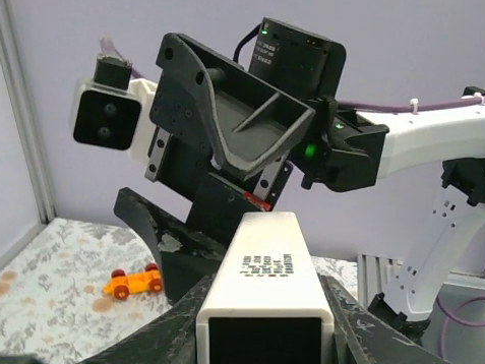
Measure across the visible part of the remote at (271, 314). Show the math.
Real span ≈ 2.9 cm
Opposite edges: (197, 314), (332, 314)
Span in the image = 332 - 197 = 135 px
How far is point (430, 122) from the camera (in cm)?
42.8
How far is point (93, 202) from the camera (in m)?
1.014
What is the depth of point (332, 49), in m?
0.334
